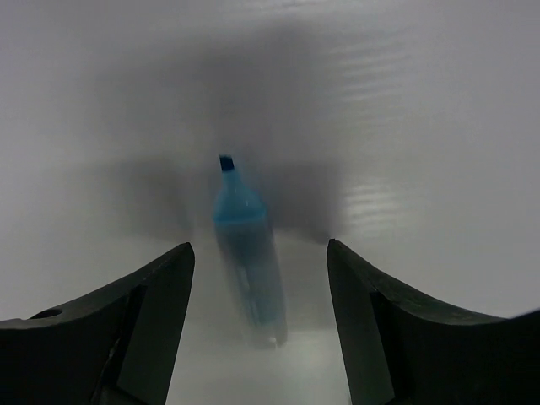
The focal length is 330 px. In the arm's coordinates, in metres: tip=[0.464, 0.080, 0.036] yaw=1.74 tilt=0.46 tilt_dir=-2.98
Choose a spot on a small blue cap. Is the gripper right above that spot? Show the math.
Small blue cap: at (225, 160)
Where the gripper would land: (260, 239)
Error right in the image ≈ -0.013 m
Error up in the image ≈ 0.039 m
Image right, in the arm's axes = (cos(yaw), sin(yaw)) = (cos(1.74), sin(1.74)) = (-0.168, 0.986)
Image up, in the arm's axes = (-sin(yaw), cos(yaw)) = (-0.986, -0.168)
Move = error right × image right + error up × image up = -0.013 × (-0.168, 0.986) + 0.039 × (-0.986, -0.168) = (-0.036, -0.019) m
Target = tip + move = (0.464, 0.080) + (-0.036, -0.019) = (0.428, 0.061) m
Distance to move = √((-0.036)² + (-0.019)²) = 0.041 m
Lined up (within 0.02 m)? 0.041 ≥ 0.02, so no
